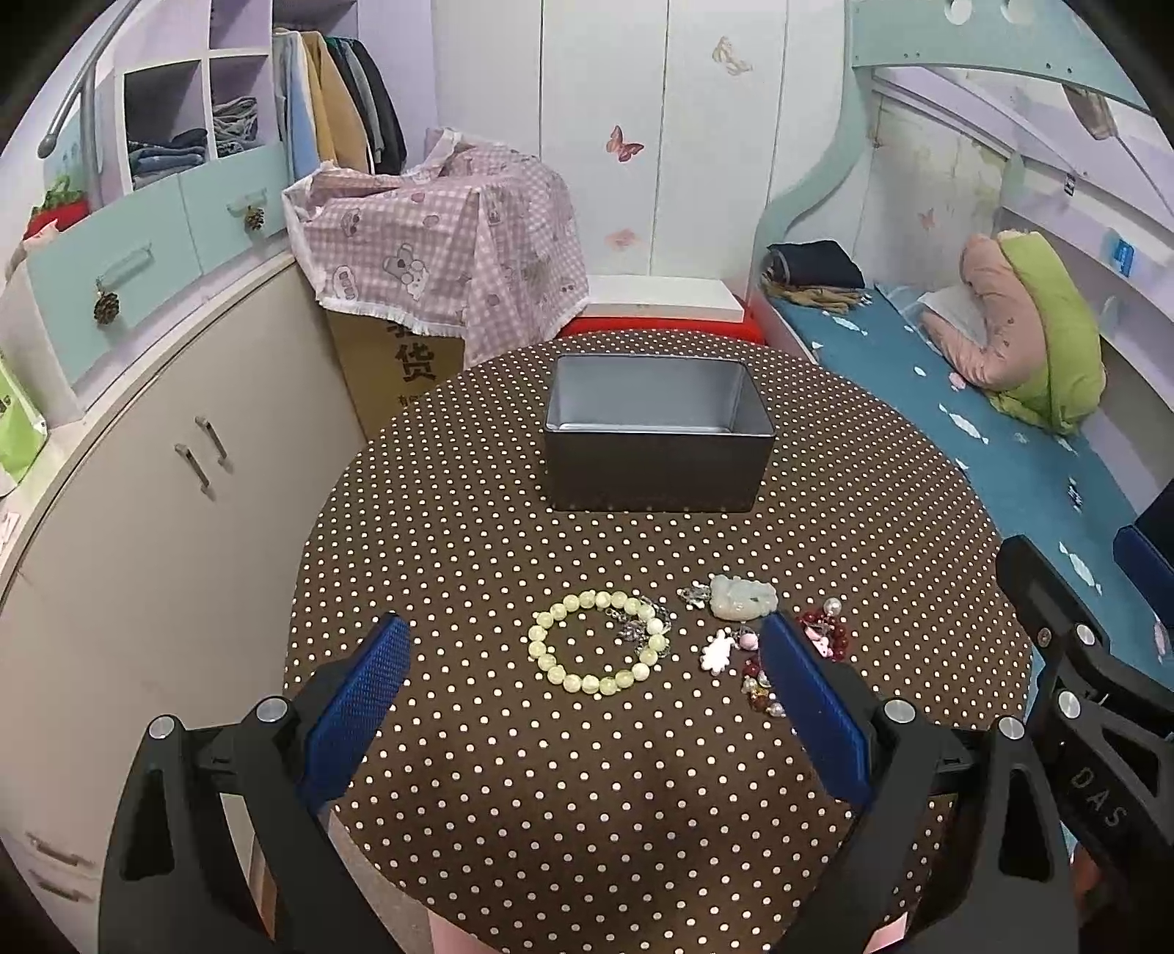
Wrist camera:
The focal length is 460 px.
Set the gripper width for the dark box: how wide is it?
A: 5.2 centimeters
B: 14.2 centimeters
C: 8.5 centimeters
B
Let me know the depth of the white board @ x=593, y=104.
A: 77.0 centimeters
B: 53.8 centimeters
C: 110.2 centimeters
C
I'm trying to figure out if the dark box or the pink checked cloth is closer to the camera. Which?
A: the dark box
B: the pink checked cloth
A
